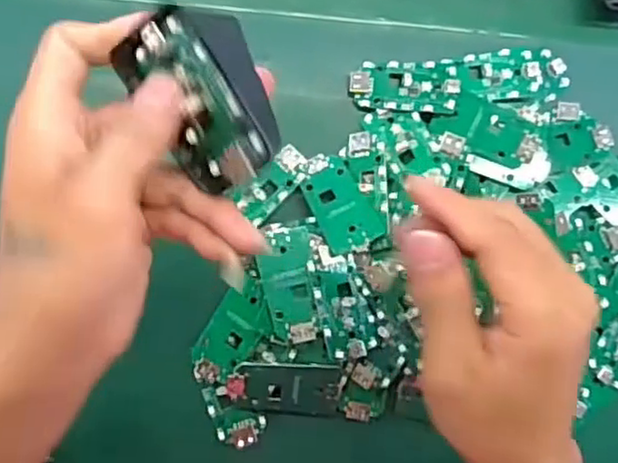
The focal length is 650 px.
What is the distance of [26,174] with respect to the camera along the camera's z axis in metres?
0.228

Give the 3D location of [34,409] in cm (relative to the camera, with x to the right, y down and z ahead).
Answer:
(-10.7, 7.0, 25.6)

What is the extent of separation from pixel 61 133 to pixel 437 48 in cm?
25.2

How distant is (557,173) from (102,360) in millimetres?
281

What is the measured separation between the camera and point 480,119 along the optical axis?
39.1 cm

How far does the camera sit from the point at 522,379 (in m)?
0.247

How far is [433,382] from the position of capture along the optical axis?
26.5 centimetres

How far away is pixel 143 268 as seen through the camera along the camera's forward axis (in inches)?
10.28

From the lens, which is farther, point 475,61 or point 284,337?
point 475,61

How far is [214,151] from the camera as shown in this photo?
254 mm

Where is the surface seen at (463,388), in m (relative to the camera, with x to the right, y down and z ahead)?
(0.061, 0.062, 0.257)

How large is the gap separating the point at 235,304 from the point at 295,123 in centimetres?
11.4

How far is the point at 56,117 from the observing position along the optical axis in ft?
0.765

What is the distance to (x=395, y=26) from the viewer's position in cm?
40.5

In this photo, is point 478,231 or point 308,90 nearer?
point 478,231

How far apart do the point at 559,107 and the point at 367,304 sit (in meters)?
0.173

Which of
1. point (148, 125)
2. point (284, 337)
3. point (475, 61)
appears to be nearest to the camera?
point (148, 125)

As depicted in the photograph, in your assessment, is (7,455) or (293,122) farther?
(293,122)

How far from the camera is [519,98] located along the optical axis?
0.399 metres

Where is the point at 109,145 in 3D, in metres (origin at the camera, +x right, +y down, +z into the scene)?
(-0.071, -0.031, 0.233)

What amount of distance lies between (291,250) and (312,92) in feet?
0.332

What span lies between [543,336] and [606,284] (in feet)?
0.577

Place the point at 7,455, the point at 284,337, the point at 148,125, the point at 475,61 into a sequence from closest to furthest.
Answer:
the point at 148,125 < the point at 7,455 < the point at 284,337 < the point at 475,61
